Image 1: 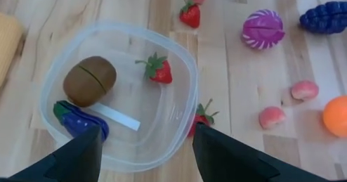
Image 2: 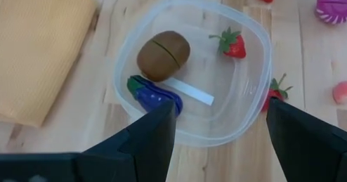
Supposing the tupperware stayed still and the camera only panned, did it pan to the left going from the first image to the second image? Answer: yes
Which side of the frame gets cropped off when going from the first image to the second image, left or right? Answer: right
